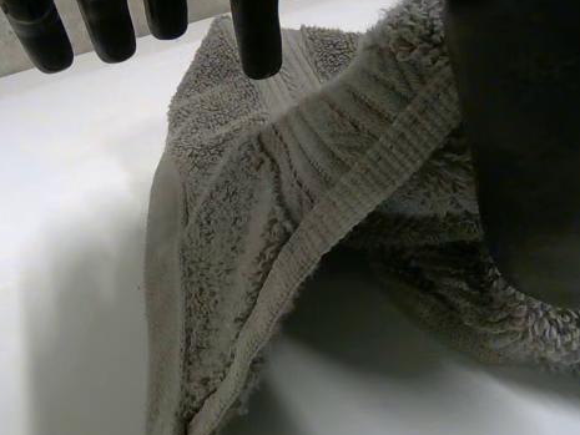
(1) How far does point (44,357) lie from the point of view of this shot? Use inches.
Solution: About 6.0 inches
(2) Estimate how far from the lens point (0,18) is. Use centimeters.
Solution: About 58.8 centimeters
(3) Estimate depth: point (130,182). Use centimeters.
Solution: About 25.1 centimeters
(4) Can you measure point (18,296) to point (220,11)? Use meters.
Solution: About 0.643 meters
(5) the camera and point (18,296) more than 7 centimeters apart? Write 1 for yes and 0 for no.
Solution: 1
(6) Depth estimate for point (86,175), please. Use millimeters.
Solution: About 268 millimeters
